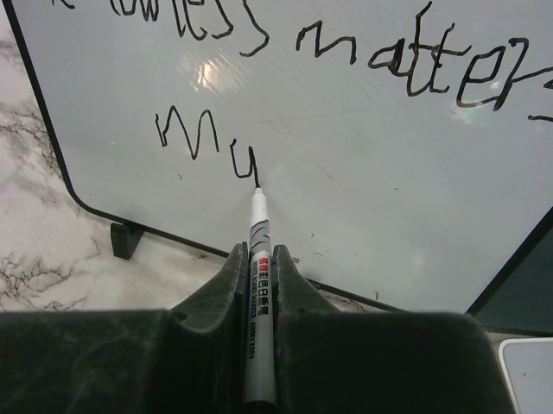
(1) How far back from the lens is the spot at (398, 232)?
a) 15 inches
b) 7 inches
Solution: b) 7 inches
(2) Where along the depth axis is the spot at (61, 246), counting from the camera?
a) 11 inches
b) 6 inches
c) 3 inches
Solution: a) 11 inches
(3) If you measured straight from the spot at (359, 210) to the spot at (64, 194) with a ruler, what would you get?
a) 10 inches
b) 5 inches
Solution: a) 10 inches
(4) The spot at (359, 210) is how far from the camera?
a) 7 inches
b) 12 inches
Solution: a) 7 inches
